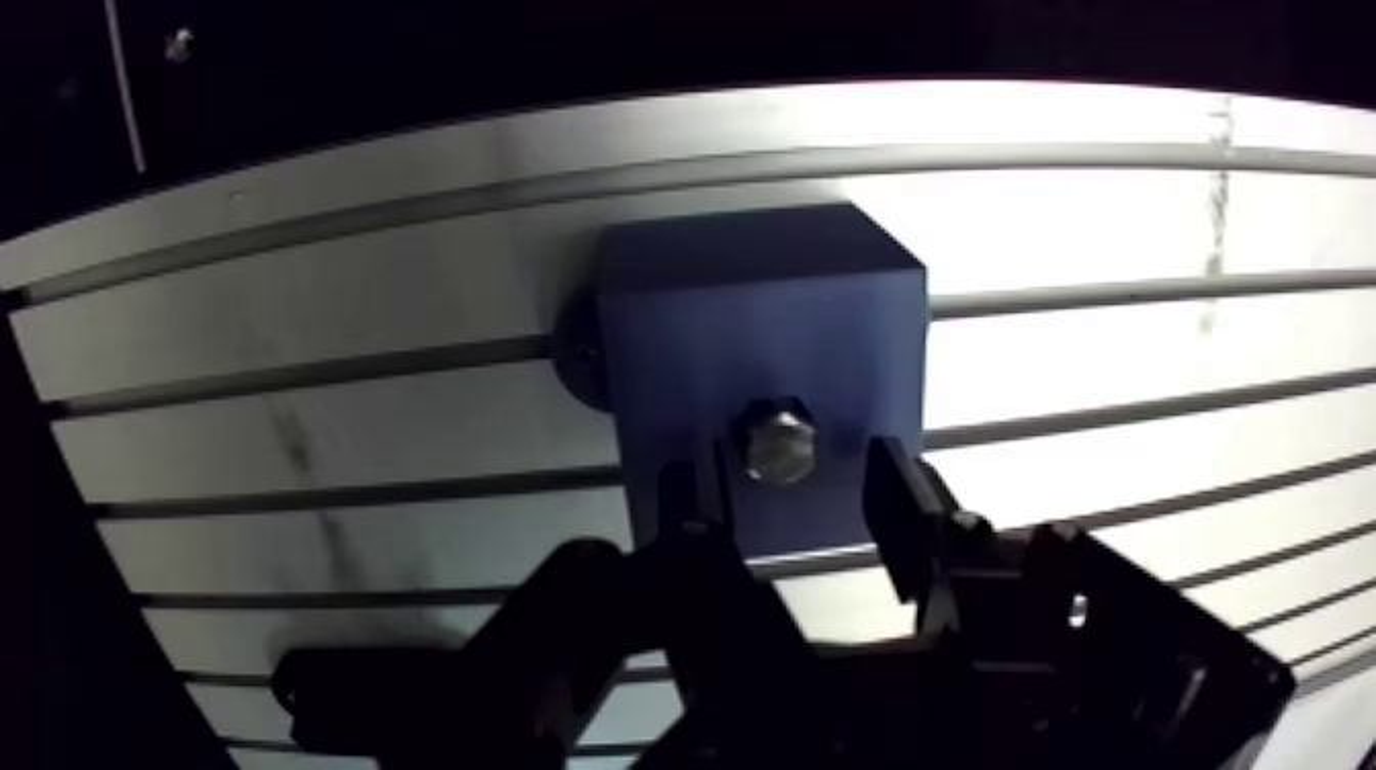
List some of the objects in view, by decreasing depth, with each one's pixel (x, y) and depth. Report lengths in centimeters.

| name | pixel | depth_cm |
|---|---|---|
| silver hex bolt | [779, 439] | 17.6 |
| blue block | [703, 318] | 17.2 |

